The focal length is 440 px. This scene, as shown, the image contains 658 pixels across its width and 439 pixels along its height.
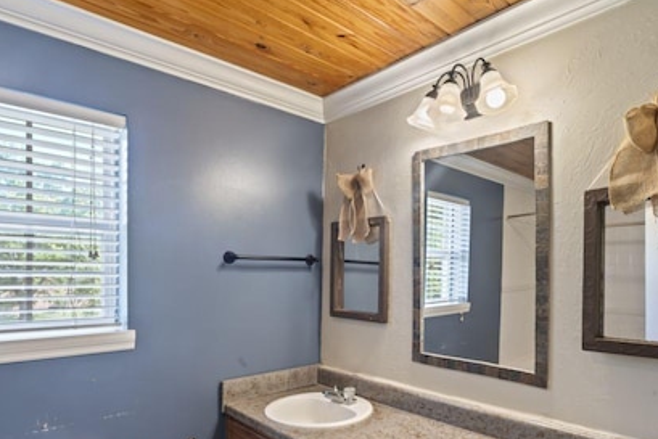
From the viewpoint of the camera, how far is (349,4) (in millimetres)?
1662

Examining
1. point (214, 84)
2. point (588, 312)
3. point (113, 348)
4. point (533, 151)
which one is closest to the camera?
point (588, 312)

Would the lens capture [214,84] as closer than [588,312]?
No

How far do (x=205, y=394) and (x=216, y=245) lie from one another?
70 centimetres

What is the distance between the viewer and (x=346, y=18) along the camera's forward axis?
1.76 metres

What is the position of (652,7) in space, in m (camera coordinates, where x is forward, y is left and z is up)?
(1.28, -0.99, 0.64)

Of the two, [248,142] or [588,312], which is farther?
[248,142]

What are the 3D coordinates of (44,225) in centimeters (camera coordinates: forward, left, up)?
(178, 104, -4)

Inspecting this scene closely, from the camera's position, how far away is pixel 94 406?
178 cm

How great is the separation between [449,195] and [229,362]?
4.28ft

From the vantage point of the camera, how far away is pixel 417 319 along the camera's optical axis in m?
1.88

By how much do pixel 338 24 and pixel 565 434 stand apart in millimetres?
1713

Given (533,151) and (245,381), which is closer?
(533,151)

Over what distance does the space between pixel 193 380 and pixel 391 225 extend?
3.79 ft

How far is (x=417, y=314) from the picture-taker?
1.89 m

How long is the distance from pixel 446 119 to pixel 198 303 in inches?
54.0

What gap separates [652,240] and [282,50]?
1.63 metres

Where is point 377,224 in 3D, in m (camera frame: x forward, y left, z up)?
(2.13, -0.25, -0.03)

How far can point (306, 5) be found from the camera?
66.9 inches

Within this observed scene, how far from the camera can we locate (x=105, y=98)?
193 centimetres

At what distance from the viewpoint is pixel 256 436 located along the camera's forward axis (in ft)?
5.98

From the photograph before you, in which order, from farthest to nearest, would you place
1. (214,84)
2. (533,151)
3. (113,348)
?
(214,84), (113,348), (533,151)

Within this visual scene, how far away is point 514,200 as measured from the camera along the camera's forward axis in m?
1.59
